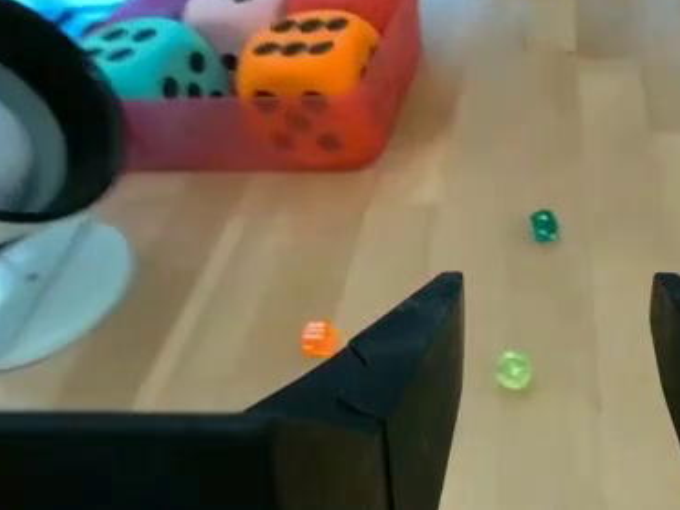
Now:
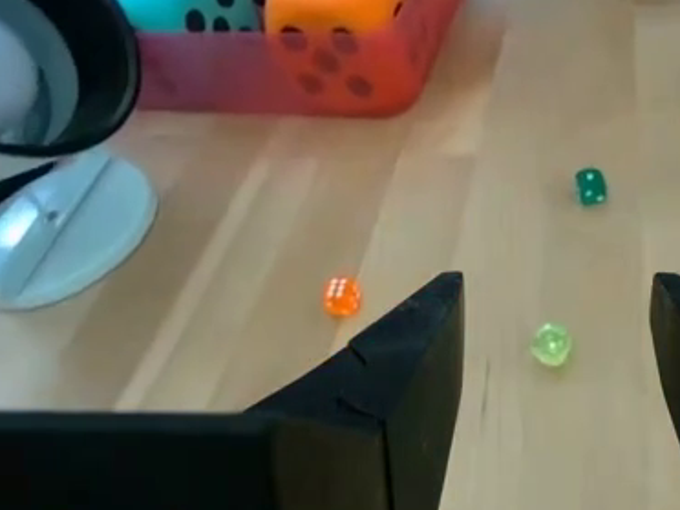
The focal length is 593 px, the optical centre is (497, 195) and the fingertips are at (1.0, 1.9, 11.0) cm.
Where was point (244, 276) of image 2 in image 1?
[225, 326]
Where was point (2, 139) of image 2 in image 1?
out of view
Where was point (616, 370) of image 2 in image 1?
[574, 392]
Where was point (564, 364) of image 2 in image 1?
[527, 388]
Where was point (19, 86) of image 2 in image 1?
[14, 159]
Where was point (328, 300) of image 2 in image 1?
[306, 343]
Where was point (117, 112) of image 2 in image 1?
[104, 177]
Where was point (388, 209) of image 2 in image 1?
[360, 255]
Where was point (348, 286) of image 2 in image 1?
[326, 328]
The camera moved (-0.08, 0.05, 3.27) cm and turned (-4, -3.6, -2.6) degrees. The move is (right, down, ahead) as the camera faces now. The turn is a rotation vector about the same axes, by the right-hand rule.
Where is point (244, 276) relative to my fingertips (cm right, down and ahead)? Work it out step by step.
Match in image 1: (225, 326)
Lens distortion: small
Without the rotation = (225, 326) rotated by (4, 3.6, 2.6) degrees = (267, 269)
Shift in x = 267 - 244 = 23 px
Pixels from centre = 267 - 497 = -230 px
Depth = (focal length * move right - pixels from centre * move ahead) / shift = (593 * (-0.08) - (-230) * 3.27) / 23 = (-47.44 - (-752.1)) / 23 = 704.66 / 23 = 30.6 cm
Right of the camera = (x - centre x) * depth / focal length = (244 - 497) * 30.6 / 593 = -13.1 cm
Down from the camera = (y - centre y) * depth / focal length = (276 - 195) * 30.6 / 593 = 4.2 cm
From the fingertips = (right, down, depth) - fingertips = (-13.1, 4.2, 30.6) - (1.0, 1.9, 11.0) = (-14.1, 2.3, 19.6) cm
Between the fingers? no
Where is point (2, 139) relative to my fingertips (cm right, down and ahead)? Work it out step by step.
Match in image 1: out of view, so can't triangulate
Depth: about 24.9 cm
Right of the camera: about -21.1 cm
Down from the camera: about -2.4 cm
From the fingertips = (right, down, depth) - fingertips = (-21.1, -2.4, 24.9) - (1.0, 1.9, 11.0) = (-22.1, -4.3, 13.9) cm
Between the fingers? no
